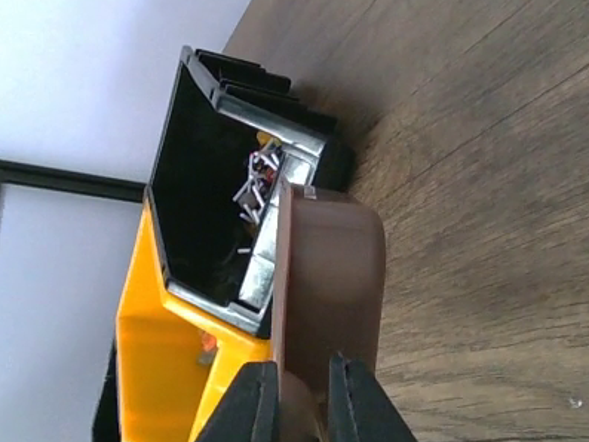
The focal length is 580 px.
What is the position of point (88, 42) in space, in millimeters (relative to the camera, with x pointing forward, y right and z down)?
(658, -240, -208)

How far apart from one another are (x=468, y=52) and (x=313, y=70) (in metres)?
0.163

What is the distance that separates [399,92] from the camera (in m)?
0.286

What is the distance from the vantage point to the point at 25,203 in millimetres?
939

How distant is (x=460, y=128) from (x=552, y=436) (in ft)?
0.396

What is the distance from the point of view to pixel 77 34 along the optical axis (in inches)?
25.47

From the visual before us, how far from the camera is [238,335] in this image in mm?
329

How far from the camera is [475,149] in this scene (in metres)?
0.229

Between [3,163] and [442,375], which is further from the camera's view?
[3,163]

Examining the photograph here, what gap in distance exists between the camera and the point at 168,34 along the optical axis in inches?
25.66

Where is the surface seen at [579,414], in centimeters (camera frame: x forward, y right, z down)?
(17.2, 8.4, 5.7)

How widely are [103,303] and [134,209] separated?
174 mm

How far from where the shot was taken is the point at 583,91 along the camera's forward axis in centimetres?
18.4

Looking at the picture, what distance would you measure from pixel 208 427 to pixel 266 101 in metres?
0.254

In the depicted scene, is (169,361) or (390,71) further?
(169,361)

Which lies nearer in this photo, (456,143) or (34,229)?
(456,143)

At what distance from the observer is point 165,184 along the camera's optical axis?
0.446m
